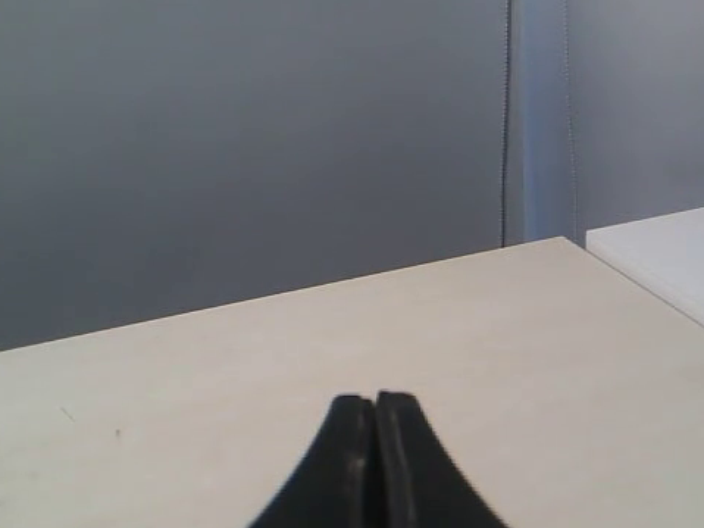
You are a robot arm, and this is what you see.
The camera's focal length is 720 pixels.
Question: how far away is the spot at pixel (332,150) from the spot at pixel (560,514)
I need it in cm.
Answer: Estimated: 58.2 centimetres.

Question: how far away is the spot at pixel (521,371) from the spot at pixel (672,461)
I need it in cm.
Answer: Estimated: 12.9 centimetres.

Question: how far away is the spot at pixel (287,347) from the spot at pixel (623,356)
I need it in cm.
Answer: Estimated: 26.5 centimetres.

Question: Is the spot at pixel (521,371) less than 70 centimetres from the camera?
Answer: Yes

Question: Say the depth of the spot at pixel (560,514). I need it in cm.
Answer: Around 39.8 centimetres.

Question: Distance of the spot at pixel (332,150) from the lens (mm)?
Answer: Around 891 millimetres.

